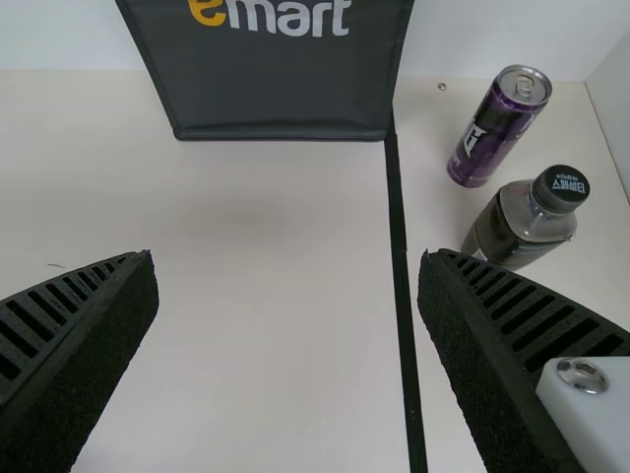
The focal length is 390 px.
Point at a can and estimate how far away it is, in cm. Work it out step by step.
Location: (498, 127)
Opposite edges: (452, 178), (537, 70)
Apparent size = sqrt((537 - 452)^2 + (178 - 70)^2) = 137 px
True size: about 15.6 cm
Depth = focal length * true size / apparent size = 390 * 15.6 / 137 = 44.4 cm
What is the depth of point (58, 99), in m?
0.563
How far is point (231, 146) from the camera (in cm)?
53.1
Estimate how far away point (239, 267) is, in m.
0.457
